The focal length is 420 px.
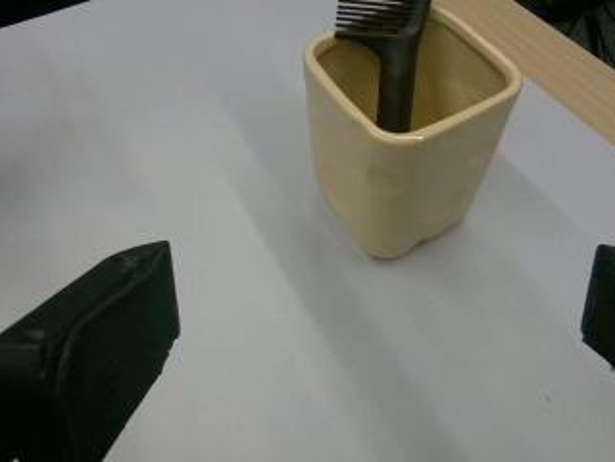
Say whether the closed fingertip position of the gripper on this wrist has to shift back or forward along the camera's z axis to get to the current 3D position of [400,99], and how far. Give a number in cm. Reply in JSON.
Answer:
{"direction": "forward", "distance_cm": 10.7}

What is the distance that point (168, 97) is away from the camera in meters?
0.353

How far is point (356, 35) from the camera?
0.202m

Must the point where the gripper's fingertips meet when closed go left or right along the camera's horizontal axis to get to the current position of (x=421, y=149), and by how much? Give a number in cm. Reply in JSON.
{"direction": "right", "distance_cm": 2.8}

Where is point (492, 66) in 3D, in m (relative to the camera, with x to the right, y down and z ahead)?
(0.088, -0.078, 0.190)

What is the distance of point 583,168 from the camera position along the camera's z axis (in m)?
0.280

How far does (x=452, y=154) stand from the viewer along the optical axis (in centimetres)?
18.2

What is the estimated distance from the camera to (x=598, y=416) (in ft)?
0.657

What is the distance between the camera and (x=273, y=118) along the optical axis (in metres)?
0.331

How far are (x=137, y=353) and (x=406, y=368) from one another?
0.179 metres

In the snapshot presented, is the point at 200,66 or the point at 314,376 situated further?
the point at 200,66

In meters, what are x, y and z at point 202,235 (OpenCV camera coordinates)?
(-0.068, 0.003, 0.280)

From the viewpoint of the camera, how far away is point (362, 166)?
7.34 inches

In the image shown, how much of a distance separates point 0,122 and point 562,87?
1.542 feet

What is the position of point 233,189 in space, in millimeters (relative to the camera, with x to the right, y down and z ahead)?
(-51, -29, 297)

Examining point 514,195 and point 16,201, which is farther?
point 16,201

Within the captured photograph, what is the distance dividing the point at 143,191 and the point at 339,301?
161 millimetres

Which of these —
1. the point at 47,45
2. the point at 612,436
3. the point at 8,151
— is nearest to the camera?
the point at 612,436

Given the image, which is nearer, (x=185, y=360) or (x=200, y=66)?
(x=185, y=360)

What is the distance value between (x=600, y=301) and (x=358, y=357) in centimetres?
16.4

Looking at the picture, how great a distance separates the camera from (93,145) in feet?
1.085

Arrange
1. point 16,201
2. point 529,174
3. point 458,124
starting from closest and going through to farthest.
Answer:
point 458,124, point 529,174, point 16,201

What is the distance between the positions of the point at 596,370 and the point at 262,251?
20.3cm

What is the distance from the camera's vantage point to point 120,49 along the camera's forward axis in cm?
39.0

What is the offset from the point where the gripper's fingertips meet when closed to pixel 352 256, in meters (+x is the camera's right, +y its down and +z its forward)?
(0.010, 0.010, 0.150)

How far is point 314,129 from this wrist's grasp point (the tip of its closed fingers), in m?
0.126

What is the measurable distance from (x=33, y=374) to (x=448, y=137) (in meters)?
0.158
